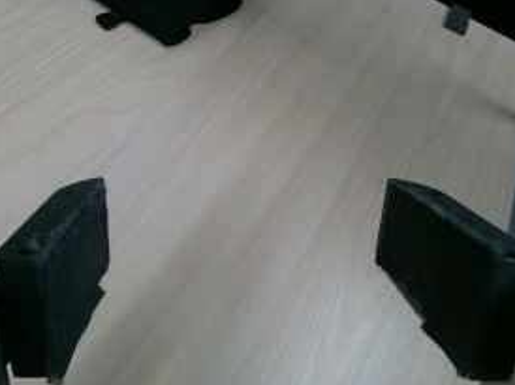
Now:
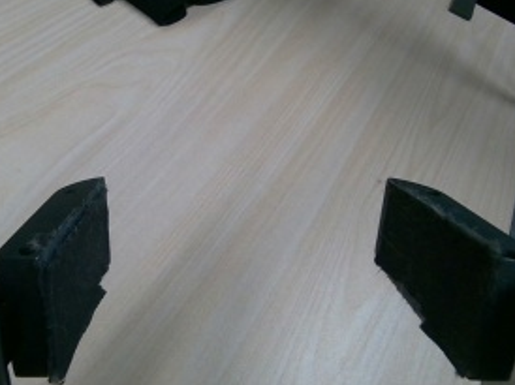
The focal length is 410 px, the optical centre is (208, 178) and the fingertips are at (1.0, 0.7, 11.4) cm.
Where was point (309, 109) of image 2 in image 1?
[305, 130]
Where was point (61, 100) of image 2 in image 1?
[62, 127]
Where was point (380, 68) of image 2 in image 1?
[376, 86]
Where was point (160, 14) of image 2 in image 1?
[168, 34]
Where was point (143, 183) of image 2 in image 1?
[143, 208]
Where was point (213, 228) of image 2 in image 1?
[211, 252]
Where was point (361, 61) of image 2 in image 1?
[357, 79]
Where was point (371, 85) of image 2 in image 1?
[367, 103]
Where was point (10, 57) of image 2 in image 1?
[12, 85]
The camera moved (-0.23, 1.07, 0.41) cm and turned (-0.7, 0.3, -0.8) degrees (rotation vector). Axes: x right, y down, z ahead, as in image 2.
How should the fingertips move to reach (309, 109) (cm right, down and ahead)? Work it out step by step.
Same point in image 1: (305, 130)
Lens distortion: small
With the camera's turn undone = (305, 130) rotated by (0.7, -0.3, 0.8) degrees = (304, 126)
Shift in y = 126 - 109 = 17 px
Pixels from centre = 126 - 178 = -52 px
Depth = (focal length · move down - pixels from centre · move ahead) / shift = (410 · 1.07 - (-52) · 0.41) / 17 = (438.7 - (-21.32)) / 17 = 460.02 / 17 = 27.1 cm
Right of the camera = (x - centre x) · depth / focal length = (309 - 208) · 27.1 / 410 = 6.7 cm
Down from the camera = (y - centre y) · depth / focal length = (109 - 178) · 27.1 / 410 = -4.6 cm
From the fingertips = (right, down, depth) - fingertips = (6.7, -4.6, 27.1) - (1.0, 0.7, 11.4) = (5.7, -5.3, 15.7) cm
Is that point where the fingertips would close? no
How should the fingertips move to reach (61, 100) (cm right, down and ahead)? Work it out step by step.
Same point in image 1: (62, 127)
Lens distortion: small
With the camera's turn undone = (62, 127) rotated by (0.7, -0.3, 0.8) degrees = (60, 120)
Shift in y = 120 - 100 = 20 px
Pixels from centre = 120 - 178 = -58 px
Depth = (focal length · move down - pixels from centre · move ahead) / shift = (410 · 1.07 - (-58) · 0.41) / 20 = (438.7 - (-23.78)) / 20 = 462.48 / 20 = 23.1 cm
Right of the camera = (x - centre x) · depth / focal length = (61 - 208) · 23.1 / 410 = -8.3 cm
Down from the camera = (y - centre y) · depth / focal length = (100 - 178) · 23.1 / 410 = -4.4 cm
From the fingertips = (right, down, depth) - fingertips = (-8.3, -4.4, 23.1) - (1.0, 0.7, 11.4) = (-9.3, -5.1, 11.7) cm
Is that point where the fingertips would close? no
